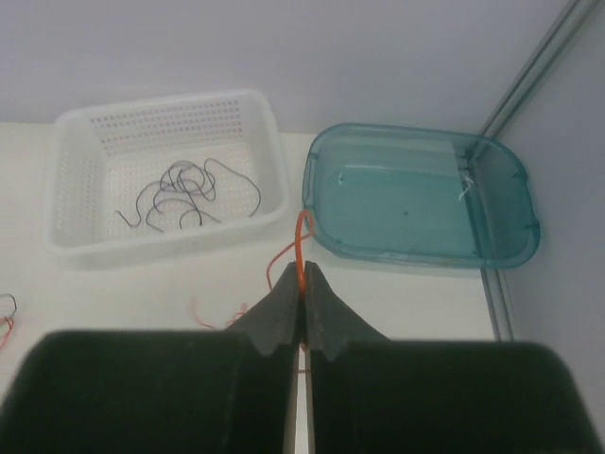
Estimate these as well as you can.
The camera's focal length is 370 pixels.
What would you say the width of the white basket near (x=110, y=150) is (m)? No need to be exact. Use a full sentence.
The true width of the white basket near (x=110, y=150) is 0.36 metres.

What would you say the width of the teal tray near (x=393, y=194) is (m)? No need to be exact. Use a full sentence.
The true width of the teal tray near (x=393, y=194) is 0.38 metres.

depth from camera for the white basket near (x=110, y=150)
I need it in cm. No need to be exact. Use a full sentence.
The white basket near (x=110, y=150) is at a depth of 67 centimetres.

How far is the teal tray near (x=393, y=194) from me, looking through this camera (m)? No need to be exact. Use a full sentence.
In this image, the depth of the teal tray near (x=393, y=194) is roughly 0.69 metres.

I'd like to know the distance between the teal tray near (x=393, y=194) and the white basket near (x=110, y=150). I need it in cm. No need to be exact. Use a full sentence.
Measured point to point, the teal tray near (x=393, y=194) and the white basket near (x=110, y=150) are 53 centimetres apart.

